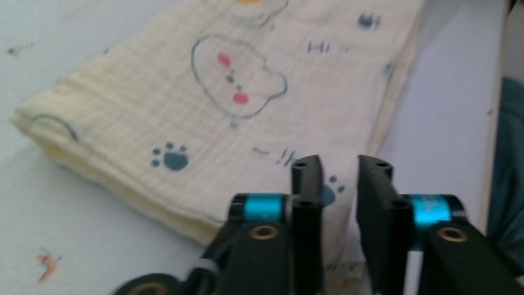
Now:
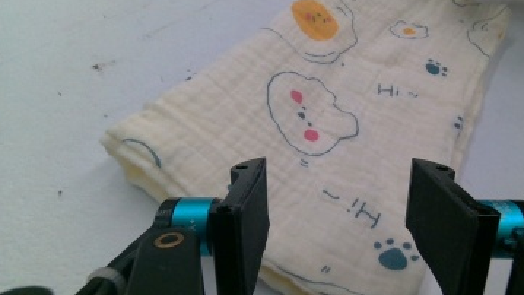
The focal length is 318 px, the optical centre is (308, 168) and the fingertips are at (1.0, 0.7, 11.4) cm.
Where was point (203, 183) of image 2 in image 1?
[125, 149]
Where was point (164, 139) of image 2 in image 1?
[80, 112]
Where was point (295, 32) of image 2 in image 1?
out of view
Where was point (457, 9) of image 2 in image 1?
out of view
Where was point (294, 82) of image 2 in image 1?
[220, 46]
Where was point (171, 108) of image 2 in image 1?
[87, 81]
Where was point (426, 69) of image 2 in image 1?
[358, 23]
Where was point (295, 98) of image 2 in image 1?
[223, 62]
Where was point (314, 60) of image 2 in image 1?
[242, 24]
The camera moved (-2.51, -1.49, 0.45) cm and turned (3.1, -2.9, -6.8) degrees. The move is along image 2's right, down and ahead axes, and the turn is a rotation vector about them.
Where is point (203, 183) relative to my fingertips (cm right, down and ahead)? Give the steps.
Match in image 1: (125, 149)
Lens distortion: small
Corrected for the turn = (125, 149) rotated by (-3.1, 2.9, 6.8) degrees = (149, 147)
Shift in x = 149 - 203 = -54 px
Pixels from centre = 149 - 308 = -159 px
Depth = (focal length * move right - pixels from centre * move ahead) / shift = (318 * (-2.51) - (-159) * 0.45) / (-54) = (-798.18 - (-71.55)) / (-54) = -726.63 / (-54) = 13.5 cm
Right of the camera = (x - centre x) * depth / focal length = (203 - 308) * 13.5 / 318 = -4.5 cm
Down from the camera = (y - centre y) * depth / focal length = (183 - 168) * 13.5 / 318 = 0.6 cm
Offset = (right, down, depth) - fingertips = (-4.5, 0.6, 13.5) - (1.0, 0.7, 11.4) = (-5.5, -0.1, 2.1) cm
Between the fingers? no
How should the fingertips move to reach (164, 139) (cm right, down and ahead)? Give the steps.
Match in image 1: (80, 112)
Lens distortion: small
Corrected for the turn = (80, 112) rotated by (-3.1, 2.9, 6.8) degrees = (112, 107)
Shift in x = 112 - 164 = -52 px
Pixels from centre = 112 - 308 = -196 px
Depth = (focal length * move right - pixels from centre * move ahead) / shift = (318 * (-2.51) - (-196) * 0.45) / (-52) = (-798.18 - (-88.2)) / (-52) = -709.98 / (-52) = 13.7 cm
Right of the camera = (x - centre x) * depth / focal length = (164 - 308) * 13.7 / 318 = -6.2 cm
Down from the camera = (y - centre y) * depth / focal length = (139 - 168) * 13.7 / 318 = -1.2 cm
Offset = (right, down, depth) - fingertips = (-6.2, -1.2, 13.7) - (1.0, 0.7, 11.4) = (-7.2, -1.9, 2.3) cm
Between the fingers? no
